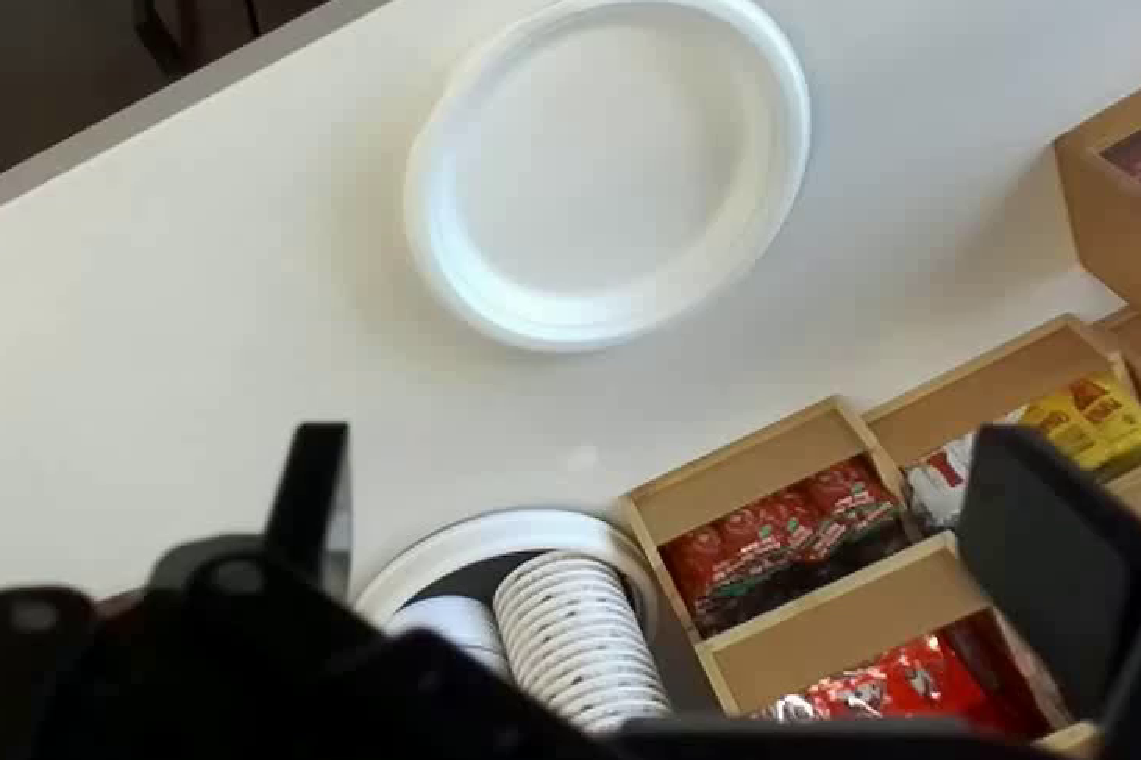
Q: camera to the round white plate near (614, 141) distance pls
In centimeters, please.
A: About 61.0 centimeters from the camera.
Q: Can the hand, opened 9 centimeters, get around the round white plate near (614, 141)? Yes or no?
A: no
